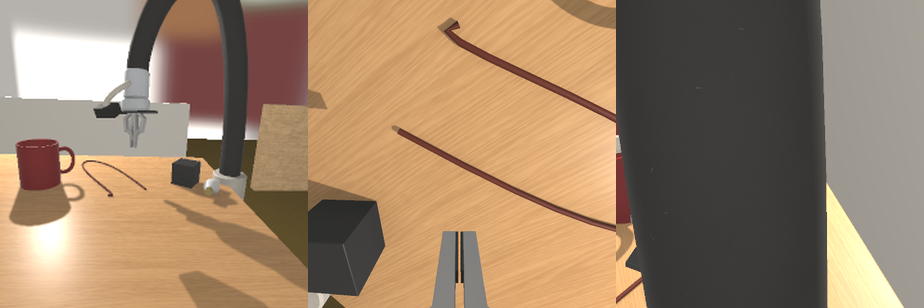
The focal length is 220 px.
Operator: Work out how far the block seen at (x=335, y=247) is from the camera's viewpoint.
Robot: 6.4 inches
Operator: Work out how far the spot at pixel (x=586, y=80) is from the camera's viewpoint.
Robot: 6.2 inches
Operator: Work out how far the spot at pixel (x=576, y=73) is from the camera's viewpoint.
Robot: 6.2 inches
